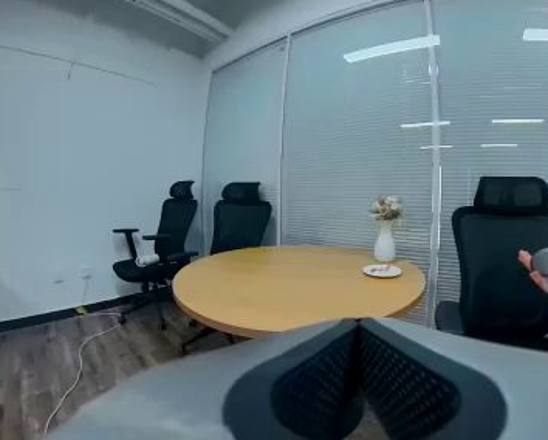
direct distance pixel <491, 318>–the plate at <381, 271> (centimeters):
53.6
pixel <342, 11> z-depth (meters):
1.249
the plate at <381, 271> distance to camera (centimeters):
84.8
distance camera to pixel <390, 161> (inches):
46.2
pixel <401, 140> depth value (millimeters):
1114
